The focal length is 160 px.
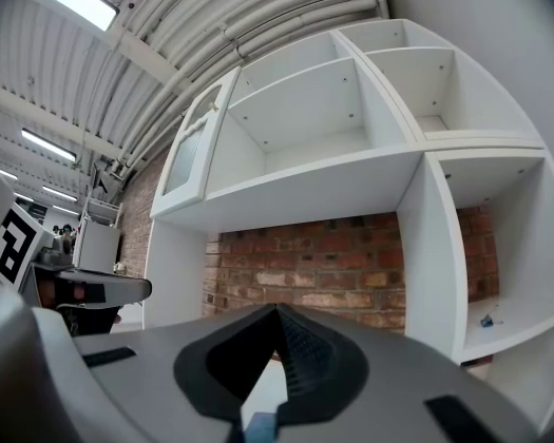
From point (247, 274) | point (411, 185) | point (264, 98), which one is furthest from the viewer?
point (247, 274)

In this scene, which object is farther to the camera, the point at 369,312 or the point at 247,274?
the point at 247,274

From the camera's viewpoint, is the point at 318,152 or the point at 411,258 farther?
the point at 318,152

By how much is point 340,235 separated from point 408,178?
272 mm

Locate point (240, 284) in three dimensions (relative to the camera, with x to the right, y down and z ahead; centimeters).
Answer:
(-14.4, 24.6, 58.9)

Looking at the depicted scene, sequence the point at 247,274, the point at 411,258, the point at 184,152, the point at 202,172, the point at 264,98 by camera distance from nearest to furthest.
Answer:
the point at 411,258 → the point at 202,172 → the point at 264,98 → the point at 184,152 → the point at 247,274

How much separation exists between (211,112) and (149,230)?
126.2 cm

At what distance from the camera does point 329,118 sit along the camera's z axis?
448 mm

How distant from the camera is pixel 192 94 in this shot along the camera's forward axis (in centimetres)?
109.9

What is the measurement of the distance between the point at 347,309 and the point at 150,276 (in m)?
0.611

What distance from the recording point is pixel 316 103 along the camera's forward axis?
40.2cm

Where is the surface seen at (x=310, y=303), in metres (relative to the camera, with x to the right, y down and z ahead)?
(0.103, 0.249, 0.447)

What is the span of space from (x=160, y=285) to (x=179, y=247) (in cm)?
15.1

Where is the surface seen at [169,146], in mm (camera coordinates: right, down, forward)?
(-1279, -908, 1590)

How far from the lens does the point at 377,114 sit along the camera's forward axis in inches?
10.37

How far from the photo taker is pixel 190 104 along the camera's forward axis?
123.3cm

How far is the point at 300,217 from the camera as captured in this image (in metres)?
0.430

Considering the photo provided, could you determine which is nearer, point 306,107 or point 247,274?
point 306,107

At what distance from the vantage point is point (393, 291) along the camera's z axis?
35.1cm

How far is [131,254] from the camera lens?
1336 millimetres

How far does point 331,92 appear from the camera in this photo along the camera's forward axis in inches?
14.21

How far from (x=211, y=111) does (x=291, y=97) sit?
0.846 ft

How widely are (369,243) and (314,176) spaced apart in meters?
0.301
